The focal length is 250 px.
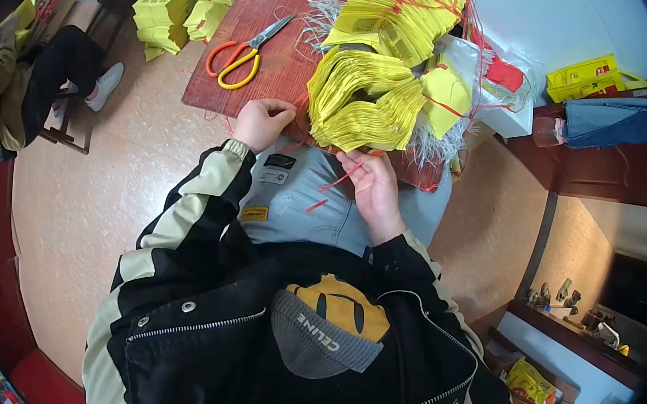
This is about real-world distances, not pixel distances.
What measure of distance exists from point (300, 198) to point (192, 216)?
210 millimetres

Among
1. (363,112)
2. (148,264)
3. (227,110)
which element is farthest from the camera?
(227,110)

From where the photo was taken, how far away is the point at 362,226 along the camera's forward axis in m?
0.492

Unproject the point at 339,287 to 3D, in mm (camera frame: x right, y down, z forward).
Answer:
(22, 115, 317)

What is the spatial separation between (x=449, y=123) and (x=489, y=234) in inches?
35.21

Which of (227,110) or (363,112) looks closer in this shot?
(363,112)

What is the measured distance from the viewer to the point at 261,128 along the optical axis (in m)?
0.359

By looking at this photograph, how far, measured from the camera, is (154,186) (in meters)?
0.831

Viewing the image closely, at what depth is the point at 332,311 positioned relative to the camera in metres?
0.263

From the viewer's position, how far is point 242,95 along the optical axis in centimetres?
44.0

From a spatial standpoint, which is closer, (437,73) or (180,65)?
(437,73)

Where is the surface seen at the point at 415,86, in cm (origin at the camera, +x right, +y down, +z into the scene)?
(15.8, -19.3, 36.5)

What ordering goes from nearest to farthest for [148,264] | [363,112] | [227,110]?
1. [148,264]
2. [363,112]
3. [227,110]

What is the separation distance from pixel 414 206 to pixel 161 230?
494 mm

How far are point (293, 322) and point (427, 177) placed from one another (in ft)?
1.431

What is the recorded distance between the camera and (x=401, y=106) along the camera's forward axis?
0.369 meters

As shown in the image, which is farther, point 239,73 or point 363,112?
point 239,73

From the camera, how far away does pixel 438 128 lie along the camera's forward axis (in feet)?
1.651

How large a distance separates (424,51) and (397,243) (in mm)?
357

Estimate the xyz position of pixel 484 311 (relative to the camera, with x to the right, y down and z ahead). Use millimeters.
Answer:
(935, 645, 1099)

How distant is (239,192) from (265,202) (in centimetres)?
10.6

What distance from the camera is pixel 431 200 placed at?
1.739 feet

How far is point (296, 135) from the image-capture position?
47.0 cm
